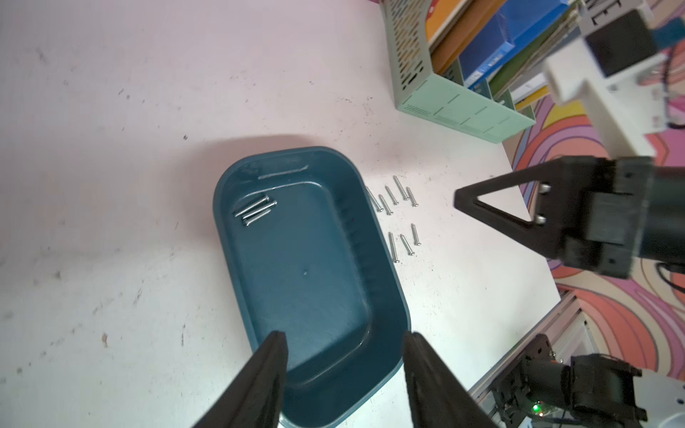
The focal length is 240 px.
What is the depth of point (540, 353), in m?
0.447
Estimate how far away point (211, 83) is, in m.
0.296
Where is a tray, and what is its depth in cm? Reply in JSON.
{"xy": [312, 271], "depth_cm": 29.6}
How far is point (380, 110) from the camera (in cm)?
42.4
